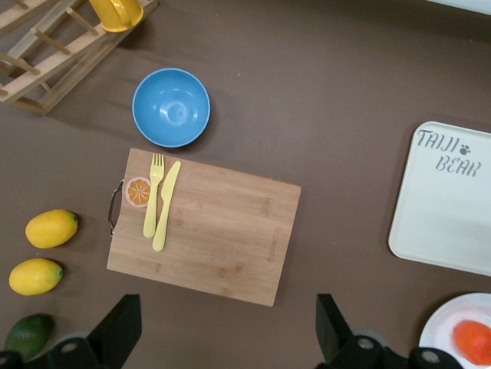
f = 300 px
**To hide the orange at column 136, row 192, which half of the photo should you cover, the left or right?
A: left B: right**
A

**Which border of the frame, left or right, lies nearest the plate at column 471, row 307?
A: left B: right**
B

